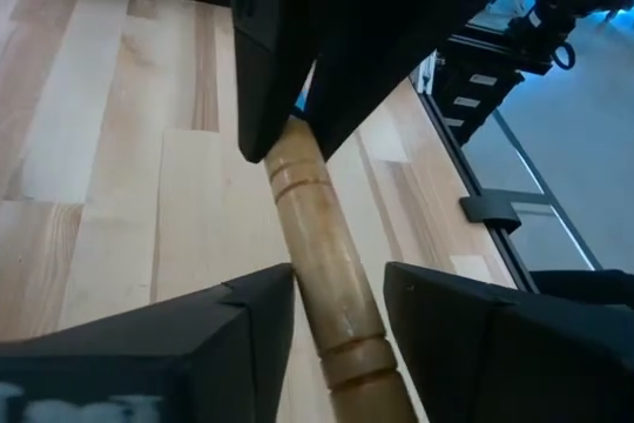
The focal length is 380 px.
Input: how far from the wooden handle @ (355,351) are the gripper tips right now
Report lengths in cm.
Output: 2.9
